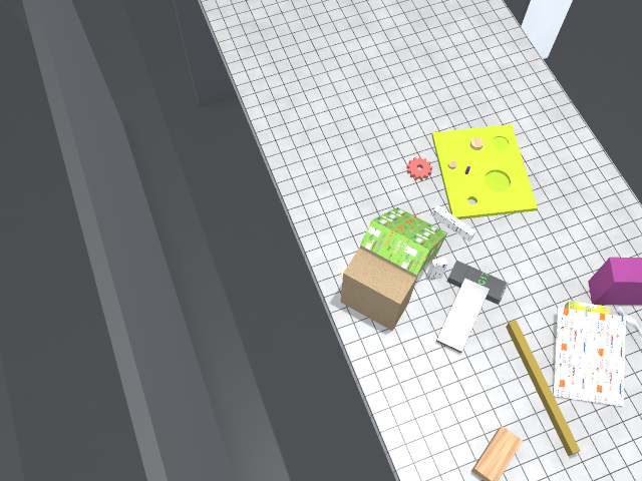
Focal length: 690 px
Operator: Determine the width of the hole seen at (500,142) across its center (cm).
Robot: 3.1
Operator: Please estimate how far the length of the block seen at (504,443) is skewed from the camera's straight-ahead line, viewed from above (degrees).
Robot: 37
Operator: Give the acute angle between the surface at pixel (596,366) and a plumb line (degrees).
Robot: 79
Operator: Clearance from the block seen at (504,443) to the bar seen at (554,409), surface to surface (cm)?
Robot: 6.3
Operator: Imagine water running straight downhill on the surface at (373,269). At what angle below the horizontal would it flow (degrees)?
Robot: 0
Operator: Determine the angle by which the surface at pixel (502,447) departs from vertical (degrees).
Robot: 90
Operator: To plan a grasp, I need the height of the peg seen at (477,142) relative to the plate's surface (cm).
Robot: 1.0
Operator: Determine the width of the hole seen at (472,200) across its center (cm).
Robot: 1.7
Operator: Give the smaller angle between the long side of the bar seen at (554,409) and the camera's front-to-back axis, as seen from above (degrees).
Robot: 20
